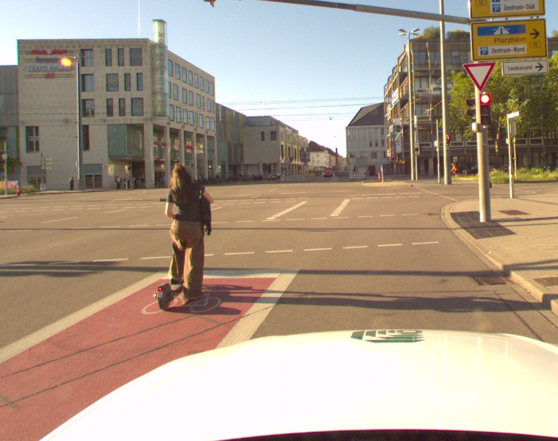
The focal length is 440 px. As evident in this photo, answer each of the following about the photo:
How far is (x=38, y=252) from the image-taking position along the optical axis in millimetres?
9479

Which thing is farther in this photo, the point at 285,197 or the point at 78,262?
the point at 285,197

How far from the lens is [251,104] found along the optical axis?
3424 cm

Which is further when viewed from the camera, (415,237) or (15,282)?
(415,237)

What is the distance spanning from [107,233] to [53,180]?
6299cm

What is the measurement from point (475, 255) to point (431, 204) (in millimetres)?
9094

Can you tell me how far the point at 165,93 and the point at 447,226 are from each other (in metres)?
62.4

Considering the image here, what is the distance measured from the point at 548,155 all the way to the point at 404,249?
69.4m

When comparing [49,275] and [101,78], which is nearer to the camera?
[49,275]

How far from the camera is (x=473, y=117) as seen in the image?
181 ft

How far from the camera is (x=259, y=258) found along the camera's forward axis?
25.4 ft

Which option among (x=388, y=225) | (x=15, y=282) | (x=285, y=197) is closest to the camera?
(x=15, y=282)

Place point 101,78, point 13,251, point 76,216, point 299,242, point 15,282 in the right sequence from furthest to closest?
point 101,78 > point 76,216 > point 13,251 > point 299,242 > point 15,282

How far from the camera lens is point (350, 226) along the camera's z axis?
1089 cm

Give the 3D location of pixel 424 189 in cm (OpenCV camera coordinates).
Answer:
(836, -163, 2374)

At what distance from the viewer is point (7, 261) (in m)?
8.92

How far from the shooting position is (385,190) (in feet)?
81.4

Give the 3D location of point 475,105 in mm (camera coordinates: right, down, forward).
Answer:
(27365, -15462, 55005)

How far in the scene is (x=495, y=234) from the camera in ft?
27.6

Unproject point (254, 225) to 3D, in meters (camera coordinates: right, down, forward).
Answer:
(-0.51, 0.10, 12.16)

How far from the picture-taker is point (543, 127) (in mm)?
58249

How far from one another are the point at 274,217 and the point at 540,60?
28.5ft

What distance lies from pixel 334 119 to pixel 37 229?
2677 centimetres
